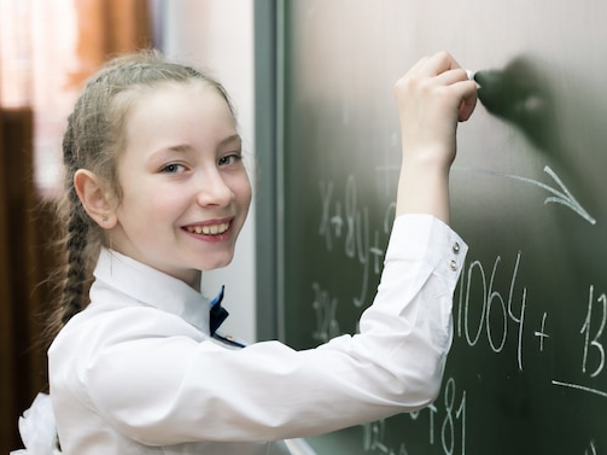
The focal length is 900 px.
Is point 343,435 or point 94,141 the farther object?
point 343,435

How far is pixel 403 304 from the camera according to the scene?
2.83 ft

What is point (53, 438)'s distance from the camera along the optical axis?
130 centimetres

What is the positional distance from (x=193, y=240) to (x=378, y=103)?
475 millimetres

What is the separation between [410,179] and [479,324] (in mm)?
286

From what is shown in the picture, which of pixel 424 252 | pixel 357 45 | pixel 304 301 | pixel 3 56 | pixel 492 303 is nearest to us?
pixel 424 252

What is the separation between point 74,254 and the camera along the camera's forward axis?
134 cm

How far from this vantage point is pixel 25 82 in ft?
9.43

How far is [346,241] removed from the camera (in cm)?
160

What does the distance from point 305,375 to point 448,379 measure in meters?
0.42

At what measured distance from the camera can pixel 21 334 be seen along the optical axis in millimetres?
2960

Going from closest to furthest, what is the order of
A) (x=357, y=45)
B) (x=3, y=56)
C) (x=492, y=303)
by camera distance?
(x=492, y=303) → (x=357, y=45) → (x=3, y=56)

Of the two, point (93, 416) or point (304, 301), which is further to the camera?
point (304, 301)

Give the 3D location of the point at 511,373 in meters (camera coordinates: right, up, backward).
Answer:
(0.24, -0.17, -1.06)

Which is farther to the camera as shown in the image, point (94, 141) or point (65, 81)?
point (65, 81)

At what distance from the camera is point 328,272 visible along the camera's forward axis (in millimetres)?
1711

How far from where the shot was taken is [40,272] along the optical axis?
2.95m

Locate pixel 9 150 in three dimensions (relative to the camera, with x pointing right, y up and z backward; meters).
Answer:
(-0.95, 0.25, -2.91)

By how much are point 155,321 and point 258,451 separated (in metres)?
0.26

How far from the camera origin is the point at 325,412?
88 cm

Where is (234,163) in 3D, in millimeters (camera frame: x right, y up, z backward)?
(-87, 81, -1138)

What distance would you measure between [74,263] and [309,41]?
2.27 feet

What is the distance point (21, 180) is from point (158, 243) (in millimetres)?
1973
